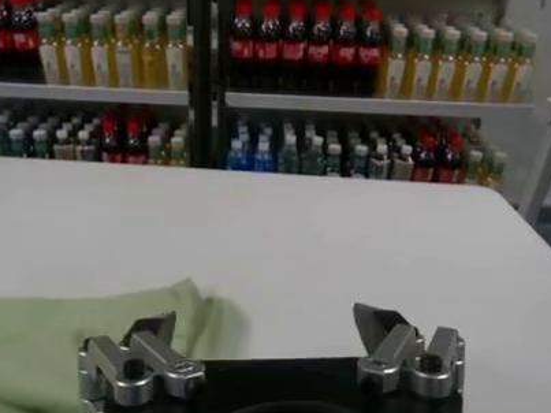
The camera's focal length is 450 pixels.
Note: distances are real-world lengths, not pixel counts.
The segment joining point column 379, row 162 and point column 249, row 15 has a length of 0.56 metres.
Comparing how far point column 405, row 246 and point column 471, row 3 are from the camera, the farther is point column 471, row 3.
Point column 276, row 215 sits 0.54 metres from the camera.
